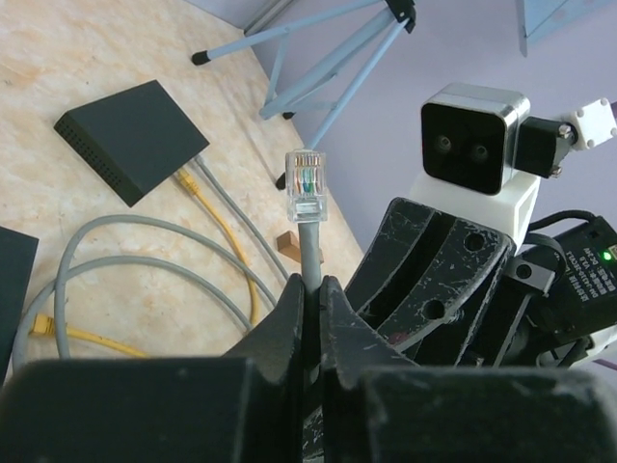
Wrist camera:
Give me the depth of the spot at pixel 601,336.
28.4 cm

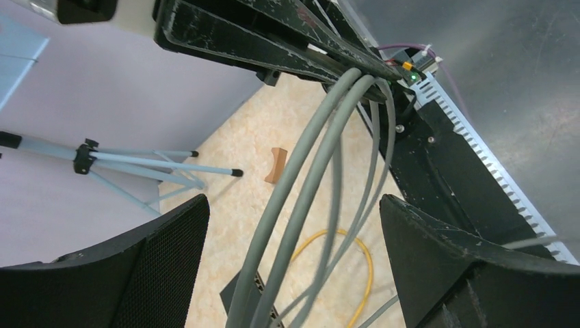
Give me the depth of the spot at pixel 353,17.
61.5 cm

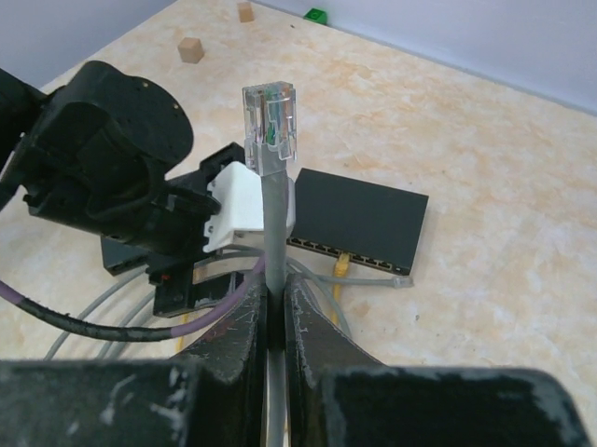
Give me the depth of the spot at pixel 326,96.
62.6 cm

